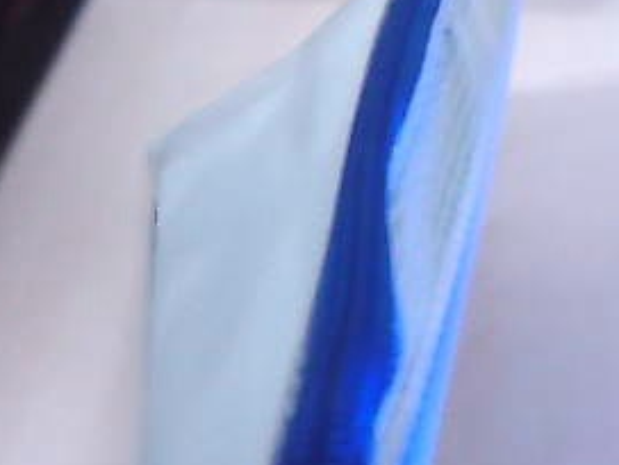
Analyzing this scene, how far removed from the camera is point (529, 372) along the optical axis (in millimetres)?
355

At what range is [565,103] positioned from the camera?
16.48 inches

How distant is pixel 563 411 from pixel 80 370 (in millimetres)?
173

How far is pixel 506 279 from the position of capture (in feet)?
1.239

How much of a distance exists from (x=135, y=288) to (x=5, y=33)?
0.468 ft

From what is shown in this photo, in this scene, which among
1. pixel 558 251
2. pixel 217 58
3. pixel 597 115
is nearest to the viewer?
pixel 558 251

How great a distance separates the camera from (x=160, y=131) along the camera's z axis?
1.497ft

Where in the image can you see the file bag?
(237, 347)

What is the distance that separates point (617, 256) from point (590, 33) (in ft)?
0.385

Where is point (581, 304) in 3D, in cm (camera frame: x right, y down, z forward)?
(9.7, 2.6, 36.5)

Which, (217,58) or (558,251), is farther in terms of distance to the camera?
(217,58)

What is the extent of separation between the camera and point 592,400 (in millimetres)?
345

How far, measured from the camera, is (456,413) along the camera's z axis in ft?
1.160

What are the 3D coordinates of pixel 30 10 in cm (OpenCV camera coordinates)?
(-12.6, -10.1, 48.1)

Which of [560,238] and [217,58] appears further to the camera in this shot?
[217,58]

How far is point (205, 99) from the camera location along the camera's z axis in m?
0.463

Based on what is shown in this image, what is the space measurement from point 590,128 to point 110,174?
20.1 centimetres

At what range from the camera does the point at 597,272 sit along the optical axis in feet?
1.218
